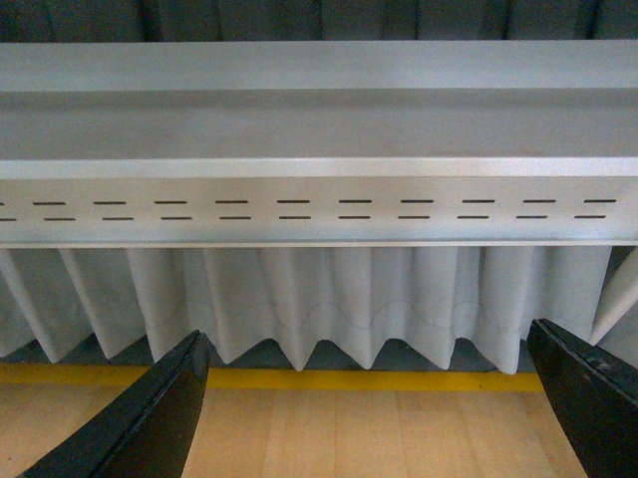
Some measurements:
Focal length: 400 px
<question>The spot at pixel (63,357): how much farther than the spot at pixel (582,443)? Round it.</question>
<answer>72 cm.</answer>
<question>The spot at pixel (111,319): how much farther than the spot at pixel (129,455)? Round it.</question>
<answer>70 cm.</answer>
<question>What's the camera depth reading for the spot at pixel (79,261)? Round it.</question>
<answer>73 cm.</answer>
